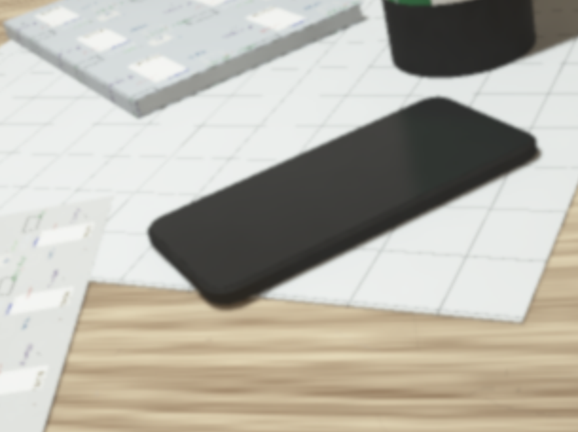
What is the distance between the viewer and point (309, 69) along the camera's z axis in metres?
0.603

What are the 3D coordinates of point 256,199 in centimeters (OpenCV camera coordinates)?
(-1.4, -0.7, 46.8)

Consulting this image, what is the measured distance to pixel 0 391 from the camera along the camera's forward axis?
0.399 m

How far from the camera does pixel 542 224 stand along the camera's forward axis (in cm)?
42.3

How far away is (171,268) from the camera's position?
45.0cm

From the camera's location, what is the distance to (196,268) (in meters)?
0.430

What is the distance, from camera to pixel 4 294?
18.04 inches

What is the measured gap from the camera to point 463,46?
54.4 cm

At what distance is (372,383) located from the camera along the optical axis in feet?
1.194

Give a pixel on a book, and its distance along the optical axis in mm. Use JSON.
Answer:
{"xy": [179, 29], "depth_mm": 670}

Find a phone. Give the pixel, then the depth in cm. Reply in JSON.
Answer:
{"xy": [336, 196], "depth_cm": 45.7}

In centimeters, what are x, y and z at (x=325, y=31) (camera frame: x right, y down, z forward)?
(2.1, -10.8, 63.9)
